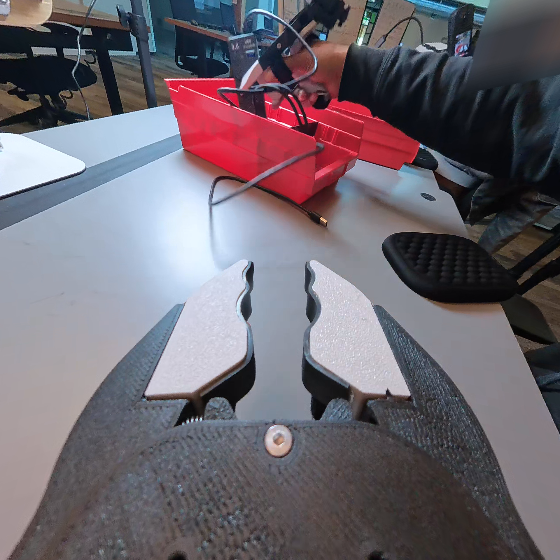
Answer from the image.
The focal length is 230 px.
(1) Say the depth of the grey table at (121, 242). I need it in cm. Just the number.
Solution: 25.9
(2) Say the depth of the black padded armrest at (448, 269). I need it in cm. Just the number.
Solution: 31.1
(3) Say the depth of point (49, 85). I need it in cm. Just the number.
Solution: 157.0
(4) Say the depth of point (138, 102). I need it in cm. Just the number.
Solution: 275.5
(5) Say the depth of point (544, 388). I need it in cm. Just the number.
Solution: 24.2
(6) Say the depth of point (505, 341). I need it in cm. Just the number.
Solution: 26.8
